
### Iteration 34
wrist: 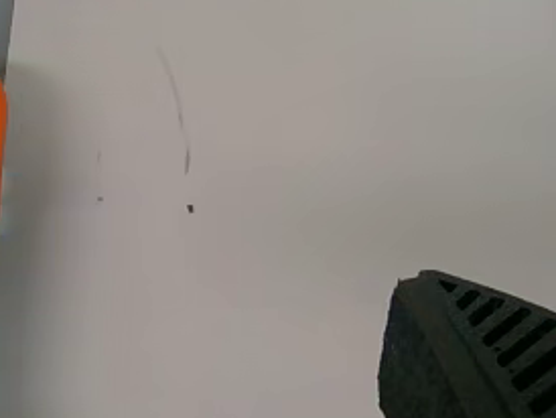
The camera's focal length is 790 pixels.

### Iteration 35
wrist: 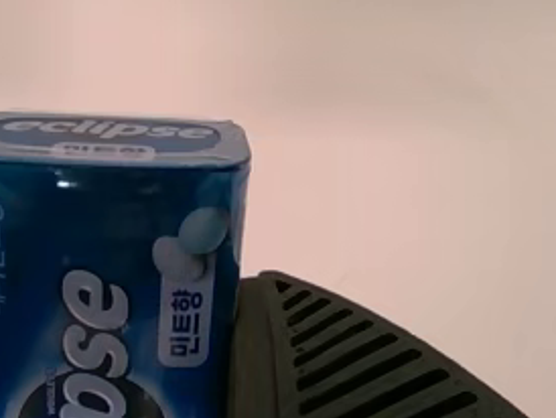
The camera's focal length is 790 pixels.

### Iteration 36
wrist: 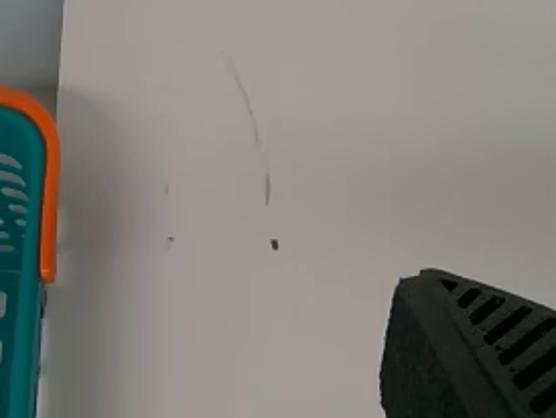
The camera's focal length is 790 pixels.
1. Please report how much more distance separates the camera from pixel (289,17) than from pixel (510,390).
Approx. 43.3 centimetres.
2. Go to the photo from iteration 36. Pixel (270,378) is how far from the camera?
Approx. 41.2 centimetres.
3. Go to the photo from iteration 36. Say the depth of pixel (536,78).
Approx. 50.9 centimetres.
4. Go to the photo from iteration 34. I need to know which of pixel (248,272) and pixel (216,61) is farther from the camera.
Pixel (216,61).
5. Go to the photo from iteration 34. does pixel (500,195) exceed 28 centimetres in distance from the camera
Yes.
